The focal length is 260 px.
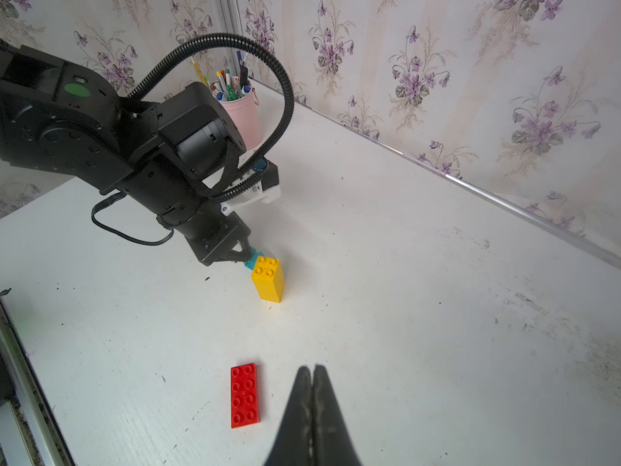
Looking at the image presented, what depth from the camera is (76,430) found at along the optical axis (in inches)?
12.81

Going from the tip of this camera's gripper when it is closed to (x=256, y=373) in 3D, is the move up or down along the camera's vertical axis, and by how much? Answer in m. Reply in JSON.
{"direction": "down", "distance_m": 0.127}

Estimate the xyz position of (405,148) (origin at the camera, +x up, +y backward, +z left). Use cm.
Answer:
(19.0, -63.8, -22.9)

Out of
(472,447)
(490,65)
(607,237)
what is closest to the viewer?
(472,447)

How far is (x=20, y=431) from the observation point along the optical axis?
32.7cm

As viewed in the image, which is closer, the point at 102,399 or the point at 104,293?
the point at 102,399

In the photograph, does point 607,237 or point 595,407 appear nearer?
point 595,407

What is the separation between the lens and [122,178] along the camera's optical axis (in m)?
0.222

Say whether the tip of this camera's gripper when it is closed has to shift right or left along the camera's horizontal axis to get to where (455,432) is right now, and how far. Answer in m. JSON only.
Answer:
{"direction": "right", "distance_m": 0.180}

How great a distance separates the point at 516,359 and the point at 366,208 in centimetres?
31.0

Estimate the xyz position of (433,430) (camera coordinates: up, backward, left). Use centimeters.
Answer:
(-22.8, -32.7, -15.2)

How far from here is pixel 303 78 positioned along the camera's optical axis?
0.698 metres

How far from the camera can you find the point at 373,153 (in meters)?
0.602

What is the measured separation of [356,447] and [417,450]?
0.240 feet

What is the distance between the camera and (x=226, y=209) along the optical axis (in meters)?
0.333

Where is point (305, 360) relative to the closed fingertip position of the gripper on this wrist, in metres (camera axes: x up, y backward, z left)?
(-0.117, -0.273, 0.006)

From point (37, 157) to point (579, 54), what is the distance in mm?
631

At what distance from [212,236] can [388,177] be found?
391 mm

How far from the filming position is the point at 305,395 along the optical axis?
0.255 feet

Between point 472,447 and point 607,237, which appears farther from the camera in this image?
point 607,237

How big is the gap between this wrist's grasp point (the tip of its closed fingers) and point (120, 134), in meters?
0.227

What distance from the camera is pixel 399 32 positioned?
0.494 metres

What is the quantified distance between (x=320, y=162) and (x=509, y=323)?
0.432 meters

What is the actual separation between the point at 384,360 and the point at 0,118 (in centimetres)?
43.1

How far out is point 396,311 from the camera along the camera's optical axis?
406mm

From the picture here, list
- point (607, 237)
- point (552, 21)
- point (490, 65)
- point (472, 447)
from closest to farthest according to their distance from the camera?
point (472, 447) < point (552, 21) < point (490, 65) < point (607, 237)

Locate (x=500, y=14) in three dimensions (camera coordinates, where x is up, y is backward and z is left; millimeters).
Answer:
(307, -397, -286)
